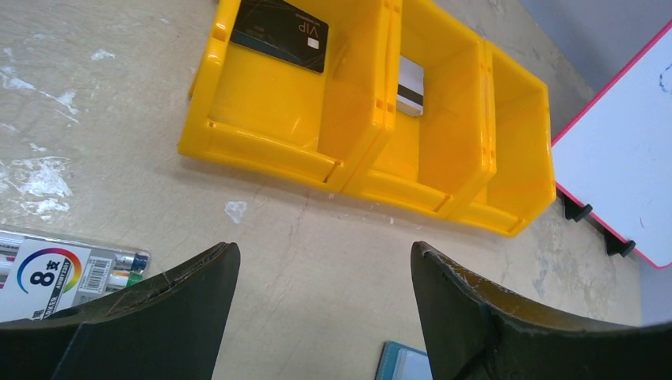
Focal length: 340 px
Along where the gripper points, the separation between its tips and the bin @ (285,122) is 153 mm.
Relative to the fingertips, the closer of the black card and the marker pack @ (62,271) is the marker pack.
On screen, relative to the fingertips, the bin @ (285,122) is higher.
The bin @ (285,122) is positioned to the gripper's left.
